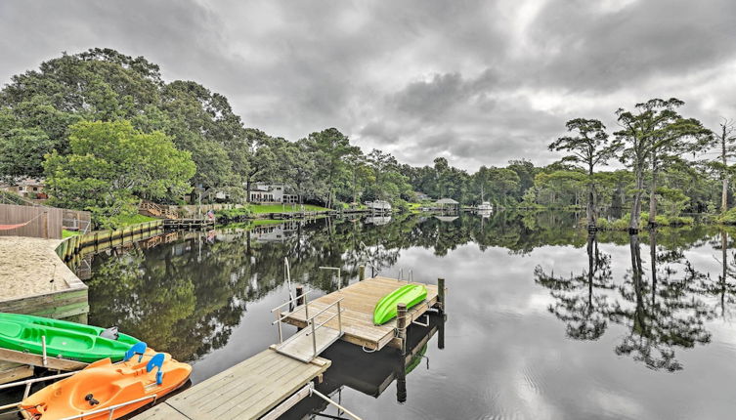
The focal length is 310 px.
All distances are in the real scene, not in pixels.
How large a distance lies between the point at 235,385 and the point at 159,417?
45.5 inches

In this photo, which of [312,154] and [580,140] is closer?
[580,140]

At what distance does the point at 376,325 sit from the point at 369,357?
82 centimetres

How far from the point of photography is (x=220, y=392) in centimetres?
545

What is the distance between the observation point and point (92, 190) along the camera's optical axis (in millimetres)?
24562

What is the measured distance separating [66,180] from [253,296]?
19.6 m

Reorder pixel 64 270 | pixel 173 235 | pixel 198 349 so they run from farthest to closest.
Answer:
1. pixel 173 235
2. pixel 64 270
3. pixel 198 349

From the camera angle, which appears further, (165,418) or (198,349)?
(198,349)

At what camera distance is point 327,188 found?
2542 inches

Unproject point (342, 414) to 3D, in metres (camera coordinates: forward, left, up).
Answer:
(6.09, 0.49, -3.96)

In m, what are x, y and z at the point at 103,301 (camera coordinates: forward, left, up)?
(11.92, 10.03, -3.46)

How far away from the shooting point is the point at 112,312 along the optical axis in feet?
35.7

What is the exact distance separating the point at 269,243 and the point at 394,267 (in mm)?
12867

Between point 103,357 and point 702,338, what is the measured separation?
15.7 metres

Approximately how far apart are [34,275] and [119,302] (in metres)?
2.58

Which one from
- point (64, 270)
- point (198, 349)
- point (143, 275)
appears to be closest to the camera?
point (198, 349)

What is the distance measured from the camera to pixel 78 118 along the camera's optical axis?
28.8m

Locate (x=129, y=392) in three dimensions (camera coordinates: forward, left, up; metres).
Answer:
(5.33, 4.04, -3.09)

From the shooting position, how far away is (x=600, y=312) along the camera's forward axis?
11.6m

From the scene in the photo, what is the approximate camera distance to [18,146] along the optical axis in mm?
26469

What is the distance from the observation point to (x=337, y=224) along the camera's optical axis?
147ft

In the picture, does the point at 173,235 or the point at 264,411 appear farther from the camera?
the point at 173,235

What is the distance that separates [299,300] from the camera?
376 inches
